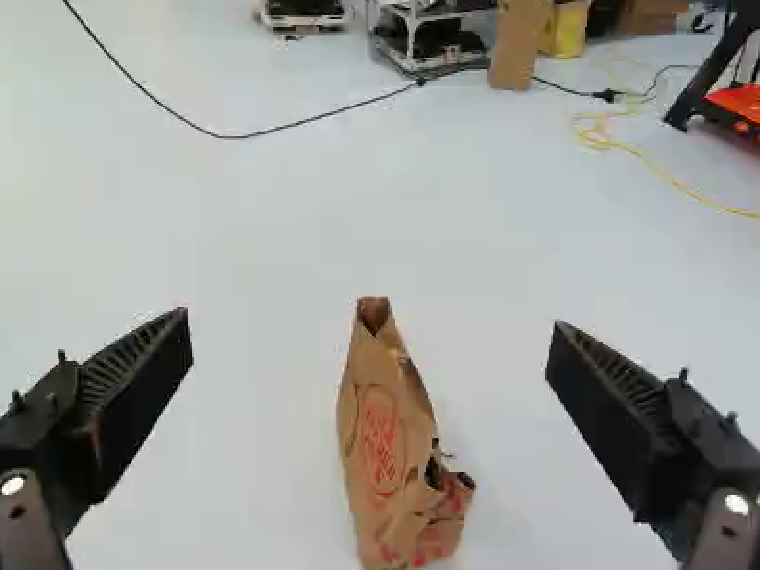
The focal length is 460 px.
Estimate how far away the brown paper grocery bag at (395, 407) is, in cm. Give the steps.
True size ≈ 47.1 cm
Edges: (375, 297), (424, 565)
Size in pixels = sqrt((424 - 375)^2 + (565 - 297)^2) = 272 px
Distance = focal length * true size / size in pixels = 460 * 47.1 / 272 = 79.7 cm
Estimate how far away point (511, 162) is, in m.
1.84
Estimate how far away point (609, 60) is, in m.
2.73
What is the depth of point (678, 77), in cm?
255.8
